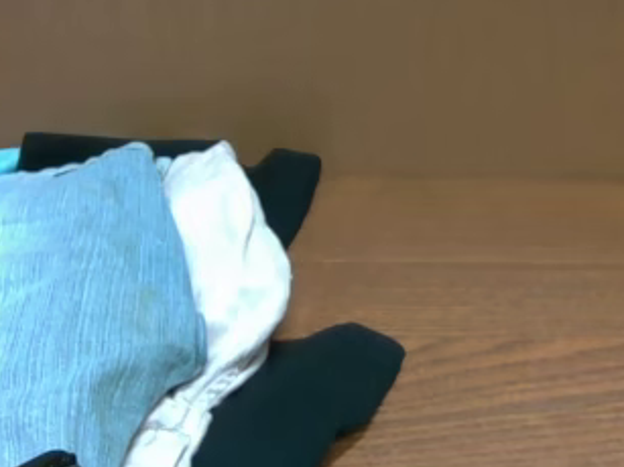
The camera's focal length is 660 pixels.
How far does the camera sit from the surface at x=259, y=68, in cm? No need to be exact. About 58 centimeters from the camera.
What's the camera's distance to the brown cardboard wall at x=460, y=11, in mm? Depth: 533 millimeters.
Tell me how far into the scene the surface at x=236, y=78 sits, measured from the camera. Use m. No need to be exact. It's about 0.58 meters away.
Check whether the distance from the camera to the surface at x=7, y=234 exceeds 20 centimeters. yes
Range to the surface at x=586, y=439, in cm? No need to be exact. 31 centimeters or so.
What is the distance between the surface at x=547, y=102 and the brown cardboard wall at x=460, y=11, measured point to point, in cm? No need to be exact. Roughly 11 centimeters in a straight line.
